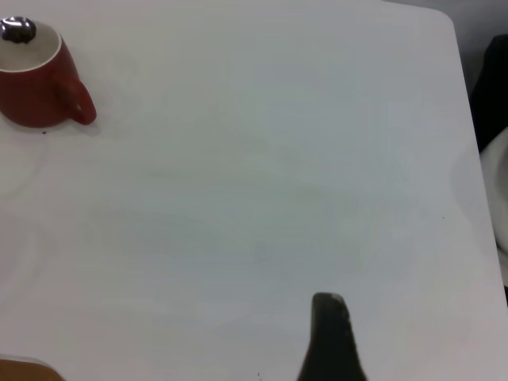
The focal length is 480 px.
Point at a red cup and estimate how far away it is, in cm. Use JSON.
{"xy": [32, 87], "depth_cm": 50.2}
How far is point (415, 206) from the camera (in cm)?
55.0
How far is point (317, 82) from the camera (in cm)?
64.0
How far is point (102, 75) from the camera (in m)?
0.61
